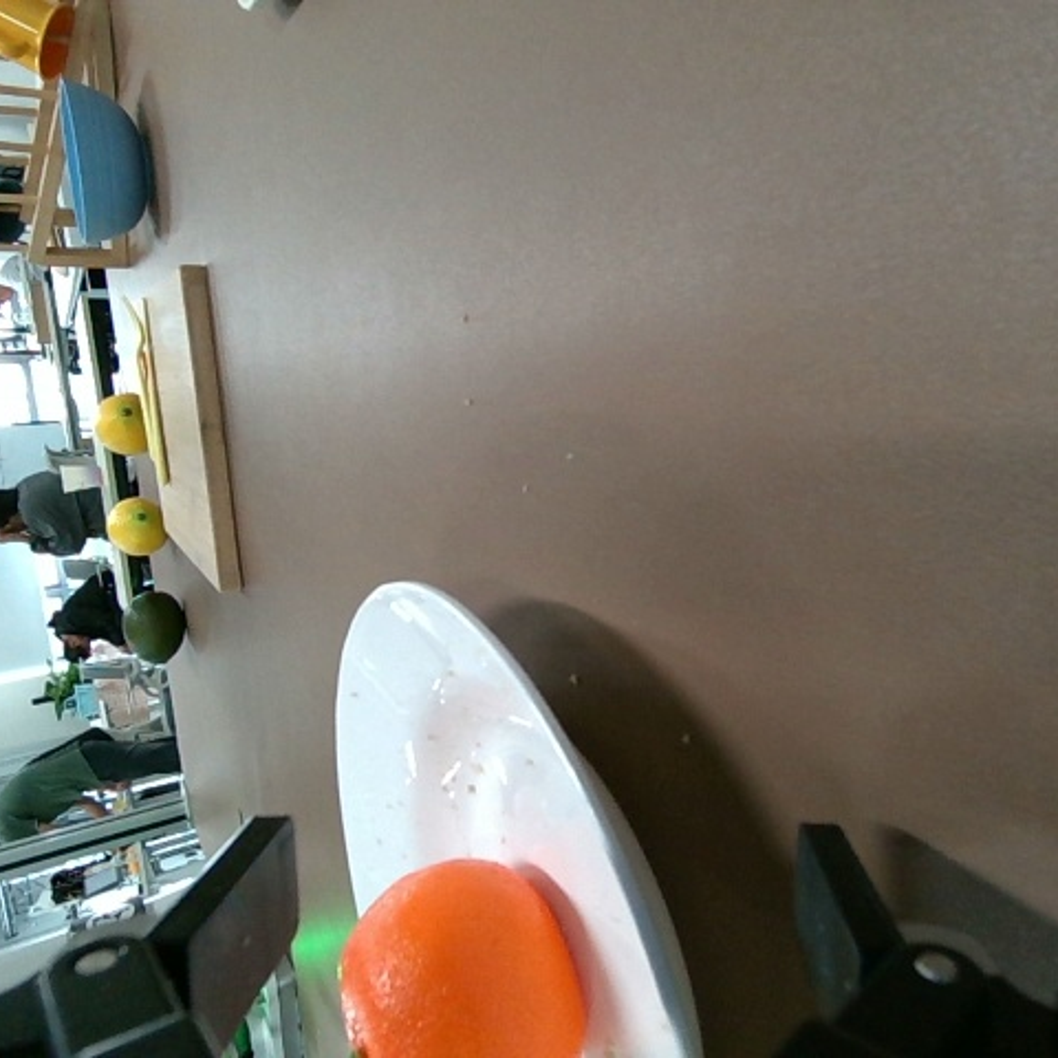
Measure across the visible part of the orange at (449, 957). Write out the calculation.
Actual size ≈ 6.4 cm
Opposite edges: (342, 957), (578, 957)
Size in pixels = 578 - 342 = 236 px
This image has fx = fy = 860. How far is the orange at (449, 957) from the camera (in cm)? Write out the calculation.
Depth = focal length * actual size / size in pixels = 860 * 6.4 / 236 = 23.3 cm
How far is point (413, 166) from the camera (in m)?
0.279
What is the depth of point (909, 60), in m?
0.125
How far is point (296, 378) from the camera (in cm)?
43.4
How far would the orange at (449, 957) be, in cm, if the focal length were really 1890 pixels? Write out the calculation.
Depth = focal length * actual size / size in pixels = 1890 * 6.4 / 236 = 51.3 cm
